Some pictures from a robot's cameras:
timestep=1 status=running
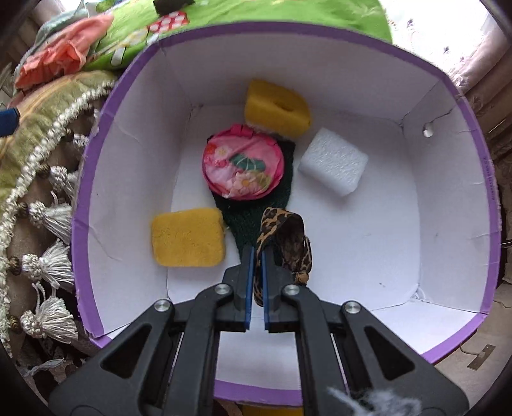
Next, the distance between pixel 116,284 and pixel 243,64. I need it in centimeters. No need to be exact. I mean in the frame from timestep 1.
22 centimeters

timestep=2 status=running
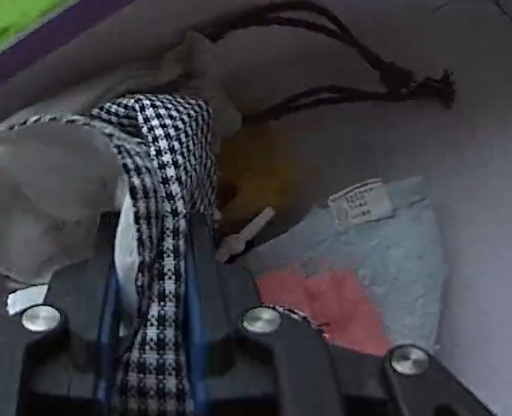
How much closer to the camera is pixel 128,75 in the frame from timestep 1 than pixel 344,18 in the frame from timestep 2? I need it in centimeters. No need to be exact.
8 centimeters

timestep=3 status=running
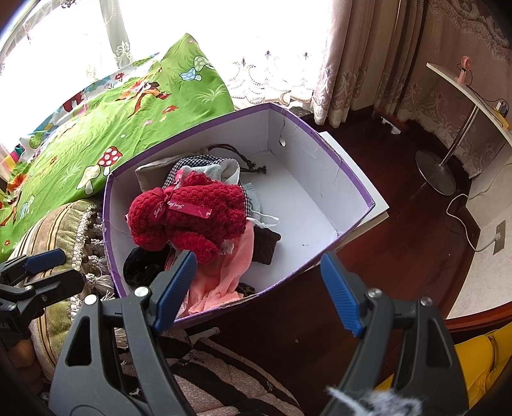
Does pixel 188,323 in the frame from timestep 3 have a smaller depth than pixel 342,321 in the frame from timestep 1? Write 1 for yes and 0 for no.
0

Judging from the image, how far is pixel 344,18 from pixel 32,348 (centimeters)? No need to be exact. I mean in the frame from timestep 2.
18 centimeters

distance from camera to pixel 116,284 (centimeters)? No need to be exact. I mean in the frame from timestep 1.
11 centimeters

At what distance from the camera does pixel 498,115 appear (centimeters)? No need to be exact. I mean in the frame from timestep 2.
20 centimeters

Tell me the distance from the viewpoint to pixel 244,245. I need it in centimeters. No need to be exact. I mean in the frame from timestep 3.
23 centimeters

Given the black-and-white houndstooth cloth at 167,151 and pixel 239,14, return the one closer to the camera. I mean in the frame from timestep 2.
the black-and-white houndstooth cloth at 167,151

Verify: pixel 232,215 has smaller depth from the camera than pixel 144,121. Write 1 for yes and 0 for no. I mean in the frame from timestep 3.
1

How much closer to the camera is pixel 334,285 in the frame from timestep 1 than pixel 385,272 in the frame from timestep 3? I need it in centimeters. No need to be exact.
60 centimeters

